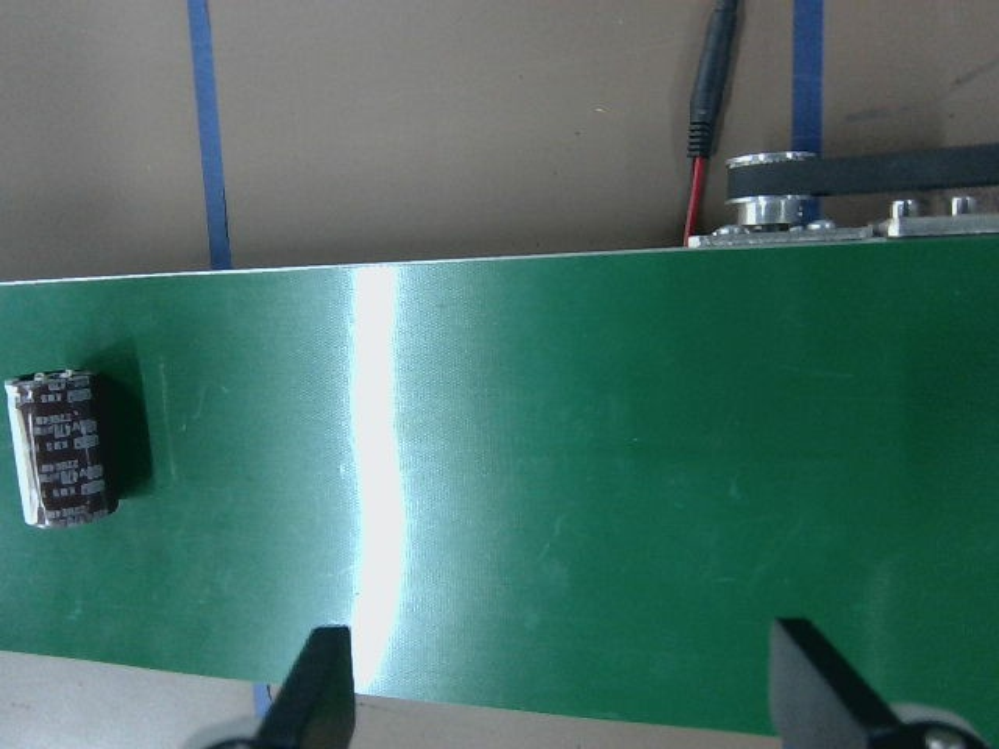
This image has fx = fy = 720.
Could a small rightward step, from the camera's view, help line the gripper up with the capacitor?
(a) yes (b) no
b
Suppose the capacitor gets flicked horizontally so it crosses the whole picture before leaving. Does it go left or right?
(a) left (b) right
b
